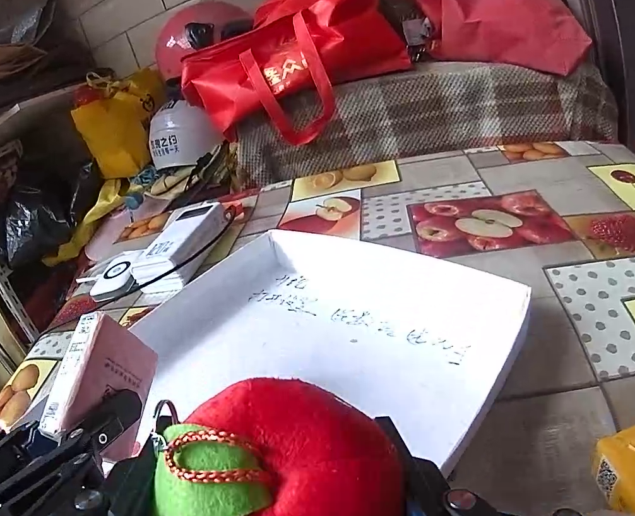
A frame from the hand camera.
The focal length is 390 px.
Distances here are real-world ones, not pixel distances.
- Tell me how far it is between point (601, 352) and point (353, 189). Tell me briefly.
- ~378mm
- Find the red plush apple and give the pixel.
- (293, 501)
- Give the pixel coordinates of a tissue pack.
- (102, 374)
